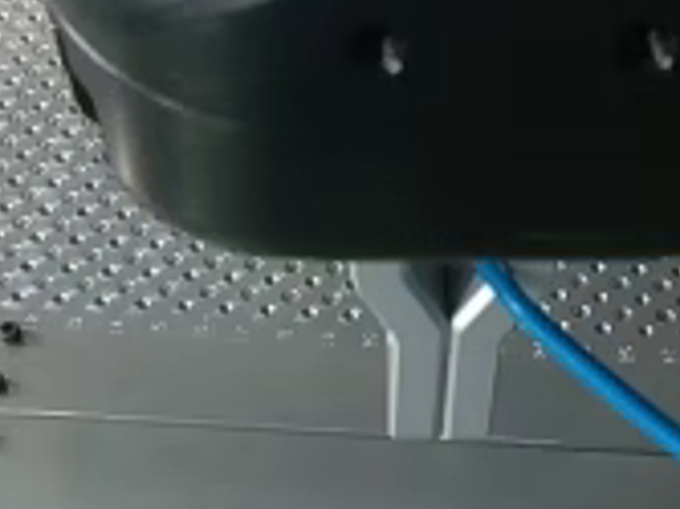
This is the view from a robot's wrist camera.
Input: Depth estimate for the surface at (287, 413), please. Measure in mm. A rough figure will do.
Output: Around 546 millimetres.
Input: From the camera, how far is the surface at (71, 217) in mm? A rough figure will do.
Output: Around 633 millimetres.
Input: Is the surface at (136, 384) in excess of 250 millimetres from the lens? Write 1 for yes and 0 for no.
Output: 1
Input: What distance separates the surface at (242, 295) from the camera in mm? A rough figure will do.
Output: Around 597 millimetres.
Input: Does the surface at (2, 421) lie beyond 1000 millimetres of the camera? Write 1 for yes and 0 for no.
Output: 0
Input: Report the depth value at the surface at (26, 234). Measure in mm. A rough figure will do.
Output: Around 623 millimetres.
Input: How far is it from the surface at (2, 421) over to the surface at (136, 384) in mm? A rough figure will do.
Output: Around 60 millimetres.
